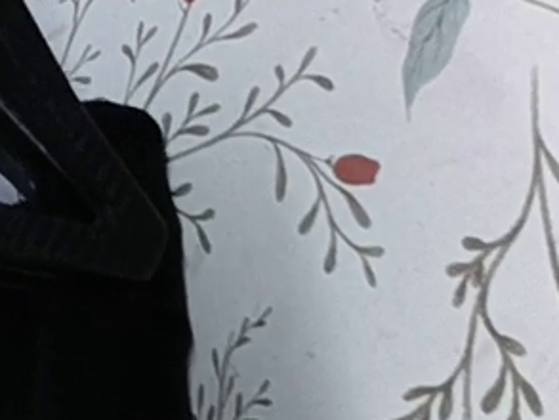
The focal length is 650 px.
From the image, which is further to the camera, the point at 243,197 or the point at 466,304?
the point at 243,197

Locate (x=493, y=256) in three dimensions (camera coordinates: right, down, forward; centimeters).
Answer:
(4.2, 0.9, 12.3)

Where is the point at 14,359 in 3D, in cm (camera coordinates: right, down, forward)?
(-7.1, 4.1, 16.2)

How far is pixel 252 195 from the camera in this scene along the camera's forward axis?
0.150 metres

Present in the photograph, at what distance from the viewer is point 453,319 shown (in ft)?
0.403

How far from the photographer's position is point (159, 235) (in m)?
0.138

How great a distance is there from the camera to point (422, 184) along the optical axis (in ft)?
0.435

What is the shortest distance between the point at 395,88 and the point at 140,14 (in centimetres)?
8.3

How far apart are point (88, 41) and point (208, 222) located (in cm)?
7.7

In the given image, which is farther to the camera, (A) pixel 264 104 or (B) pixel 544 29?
(A) pixel 264 104

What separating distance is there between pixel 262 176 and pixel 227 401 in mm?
51

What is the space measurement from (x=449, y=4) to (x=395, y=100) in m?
0.026

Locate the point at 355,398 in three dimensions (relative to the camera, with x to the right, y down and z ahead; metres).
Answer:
(0.016, 0.038, 0.127)

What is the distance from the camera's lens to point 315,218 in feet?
0.463

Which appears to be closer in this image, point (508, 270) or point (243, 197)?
point (508, 270)

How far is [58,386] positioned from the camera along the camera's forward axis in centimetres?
14.0

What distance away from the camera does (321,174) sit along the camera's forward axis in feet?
0.470

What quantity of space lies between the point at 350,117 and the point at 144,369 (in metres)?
0.073

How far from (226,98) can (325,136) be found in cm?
3.0

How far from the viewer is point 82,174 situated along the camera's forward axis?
0.129 metres

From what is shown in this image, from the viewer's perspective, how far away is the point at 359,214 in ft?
0.449
